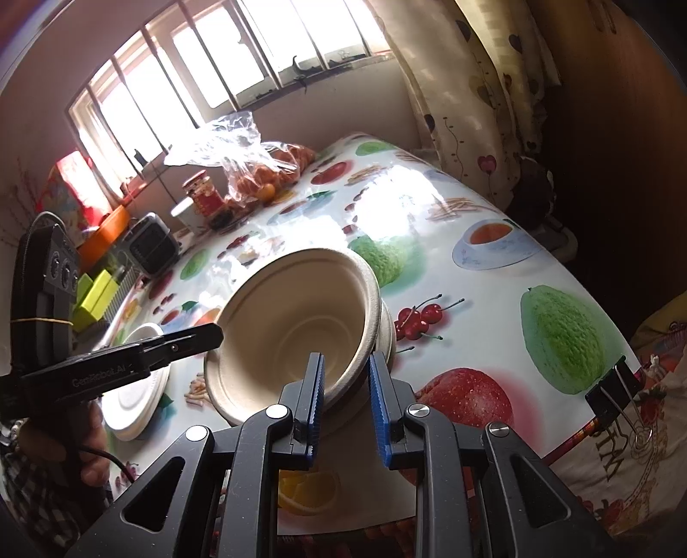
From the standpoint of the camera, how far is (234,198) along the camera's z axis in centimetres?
52.9

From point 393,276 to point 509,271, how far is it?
0.353ft

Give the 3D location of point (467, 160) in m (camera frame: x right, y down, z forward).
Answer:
(0.258, -0.272, 0.456)

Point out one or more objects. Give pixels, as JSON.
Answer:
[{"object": "binder clip", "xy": [614, 391]}]

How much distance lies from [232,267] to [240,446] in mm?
362

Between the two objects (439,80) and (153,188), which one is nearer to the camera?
(439,80)

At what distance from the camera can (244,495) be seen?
0.145ft

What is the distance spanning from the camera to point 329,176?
1.604 ft

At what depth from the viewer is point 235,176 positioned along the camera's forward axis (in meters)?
0.510

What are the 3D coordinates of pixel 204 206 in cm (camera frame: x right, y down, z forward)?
(-30.0, -18.5, 49.7)

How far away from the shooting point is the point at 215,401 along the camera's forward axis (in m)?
0.140

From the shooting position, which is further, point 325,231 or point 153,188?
point 153,188

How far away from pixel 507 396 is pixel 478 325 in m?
0.058

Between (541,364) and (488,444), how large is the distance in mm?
116

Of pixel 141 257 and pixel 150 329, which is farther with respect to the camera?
pixel 141 257

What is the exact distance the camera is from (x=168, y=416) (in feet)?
0.753

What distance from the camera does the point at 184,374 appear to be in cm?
26.5

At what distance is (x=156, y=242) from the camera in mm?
489
